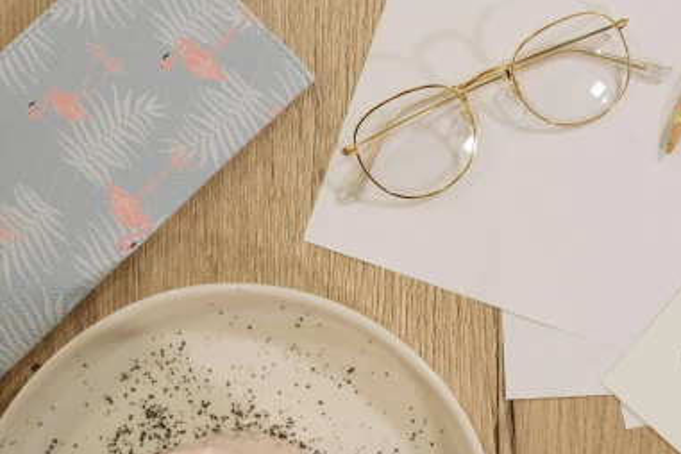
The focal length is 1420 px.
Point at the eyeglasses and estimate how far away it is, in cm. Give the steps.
Position in the image: (447, 115)
Edge pixels: (340, 197), (626, 43)
Apparent span = √((626 − 340)² + (197 − 43)²) = 325 px
Physical span ≈ 13.6 cm
Depth = focal length × physical span / apparent span = 1420 × 13.6 / 325 = 59.4 cm
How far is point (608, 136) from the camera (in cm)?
59.8
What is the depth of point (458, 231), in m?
0.591
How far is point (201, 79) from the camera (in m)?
0.586
